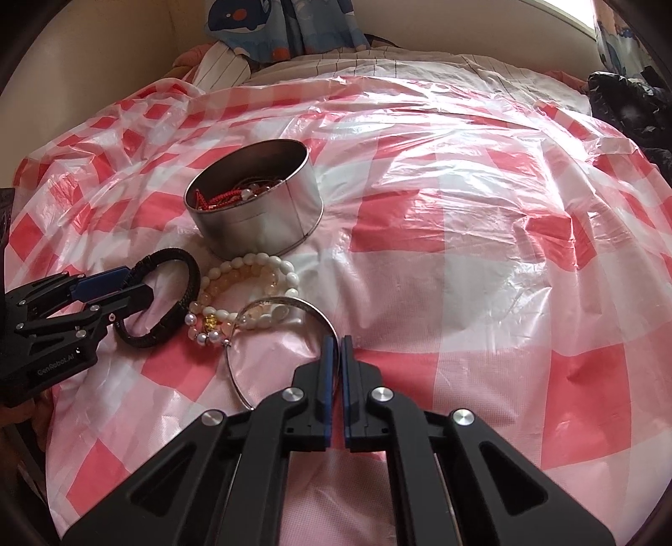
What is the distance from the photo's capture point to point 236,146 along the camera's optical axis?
27.6cm

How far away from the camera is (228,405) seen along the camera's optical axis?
109 mm

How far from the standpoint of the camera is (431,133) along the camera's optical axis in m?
0.235

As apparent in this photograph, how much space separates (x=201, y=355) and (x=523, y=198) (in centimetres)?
24.0

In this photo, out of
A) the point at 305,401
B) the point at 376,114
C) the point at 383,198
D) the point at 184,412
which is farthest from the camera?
the point at 376,114

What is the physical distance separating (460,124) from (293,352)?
1.037 ft

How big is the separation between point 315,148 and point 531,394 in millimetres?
272

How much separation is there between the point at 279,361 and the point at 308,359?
0.049ft

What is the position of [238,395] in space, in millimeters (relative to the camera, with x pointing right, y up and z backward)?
(-48, -56, -112)

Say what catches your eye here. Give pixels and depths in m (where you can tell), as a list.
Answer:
- checkered sheet (462, 251): 0.132 m
- metal tin (256, 209): 0.141 m
- silver bangle (285, 332)

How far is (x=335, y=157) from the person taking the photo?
8.97 inches

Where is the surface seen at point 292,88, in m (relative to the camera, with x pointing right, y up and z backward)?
(-0.086, 0.370, -0.390)

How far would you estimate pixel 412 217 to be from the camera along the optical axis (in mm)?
153

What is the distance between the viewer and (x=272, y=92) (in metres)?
0.396

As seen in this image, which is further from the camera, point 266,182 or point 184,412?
point 266,182

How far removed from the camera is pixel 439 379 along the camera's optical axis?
0.334 ft

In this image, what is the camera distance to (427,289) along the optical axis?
0.125 m

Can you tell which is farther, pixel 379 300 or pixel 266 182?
pixel 266 182
